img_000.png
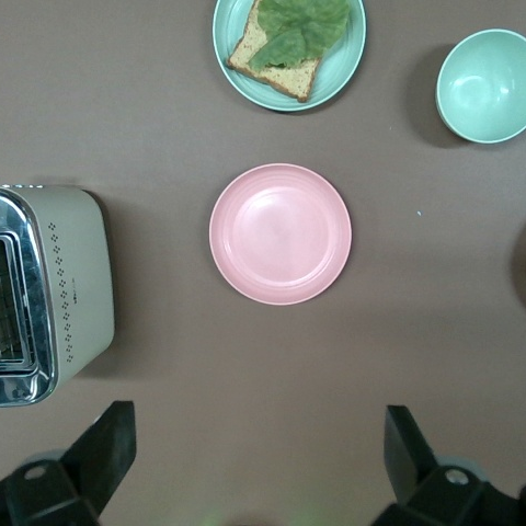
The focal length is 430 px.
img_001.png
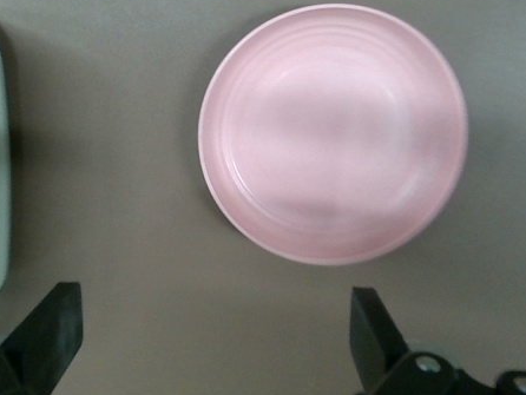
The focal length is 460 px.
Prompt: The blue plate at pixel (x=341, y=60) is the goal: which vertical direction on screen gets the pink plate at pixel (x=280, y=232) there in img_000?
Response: up

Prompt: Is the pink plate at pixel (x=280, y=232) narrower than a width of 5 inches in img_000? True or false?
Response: false

